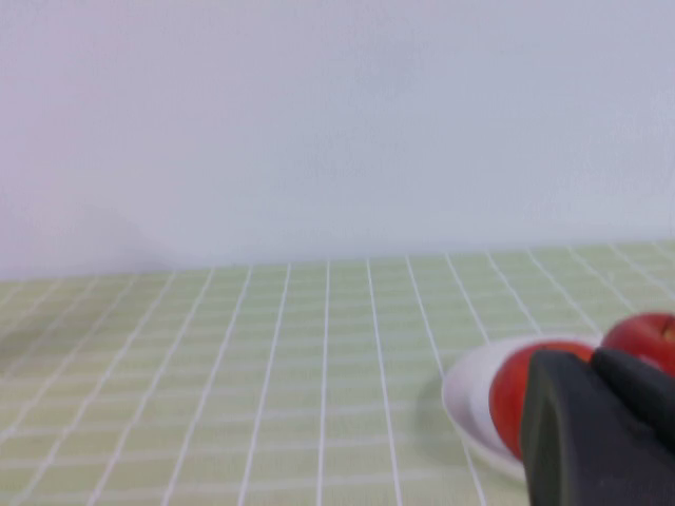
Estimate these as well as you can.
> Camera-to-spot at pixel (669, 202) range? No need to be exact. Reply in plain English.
The estimated depth of the spot at pixel (669, 202) from the camera is 73 centimetres.
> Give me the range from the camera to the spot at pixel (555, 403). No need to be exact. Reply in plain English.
The spot at pixel (555, 403) is at a depth of 9 centimetres.
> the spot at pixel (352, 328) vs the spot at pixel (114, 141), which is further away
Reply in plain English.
Between the spot at pixel (114, 141) and the spot at pixel (352, 328), the one that lies farther from the camera is the spot at pixel (114, 141).
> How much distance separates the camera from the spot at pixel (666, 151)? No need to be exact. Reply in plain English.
In camera coordinates, the spot at pixel (666, 151) has a depth of 71 centimetres.
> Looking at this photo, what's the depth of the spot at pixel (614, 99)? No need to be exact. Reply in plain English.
Looking through the camera, the spot at pixel (614, 99) is about 69 centimetres away.
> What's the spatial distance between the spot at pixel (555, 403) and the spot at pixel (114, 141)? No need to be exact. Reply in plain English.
Measured in 3D, the distance from the spot at pixel (555, 403) to the spot at pixel (114, 141) is 72 centimetres.
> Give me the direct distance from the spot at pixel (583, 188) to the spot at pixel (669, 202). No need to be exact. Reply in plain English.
From the spot at pixel (583, 188) to the spot at pixel (669, 202) it is 10 centimetres.
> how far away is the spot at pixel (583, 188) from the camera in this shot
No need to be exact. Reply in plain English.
The z-distance from the camera to the spot at pixel (583, 188) is 73 centimetres.
